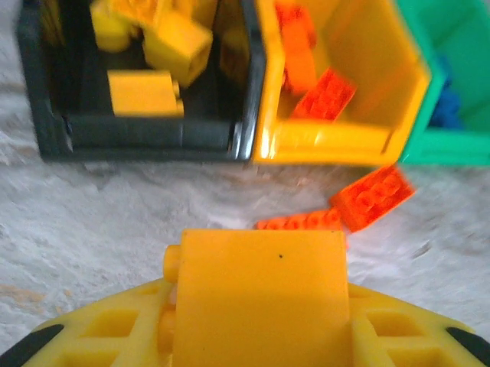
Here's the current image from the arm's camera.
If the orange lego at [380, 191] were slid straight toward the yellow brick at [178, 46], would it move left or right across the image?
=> left
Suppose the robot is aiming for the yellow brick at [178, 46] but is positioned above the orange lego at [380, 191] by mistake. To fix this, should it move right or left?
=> left
